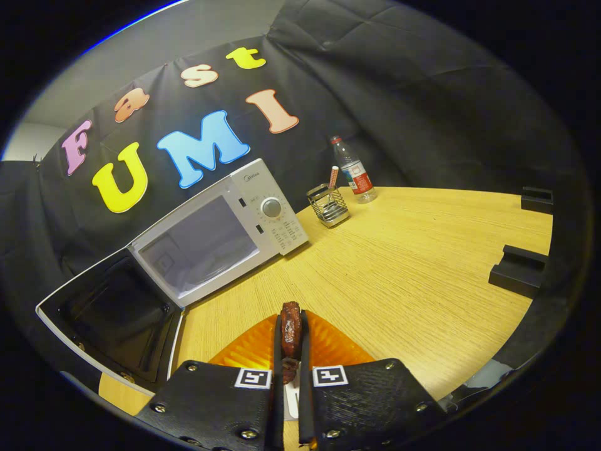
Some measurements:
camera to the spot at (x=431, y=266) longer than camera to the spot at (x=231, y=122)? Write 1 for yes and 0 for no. 0
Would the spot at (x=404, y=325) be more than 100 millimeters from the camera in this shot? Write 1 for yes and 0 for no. 1
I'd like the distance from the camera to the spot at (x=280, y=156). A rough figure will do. 868 millimeters or so.
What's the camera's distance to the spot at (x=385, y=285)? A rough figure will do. 245 millimeters, roughly.
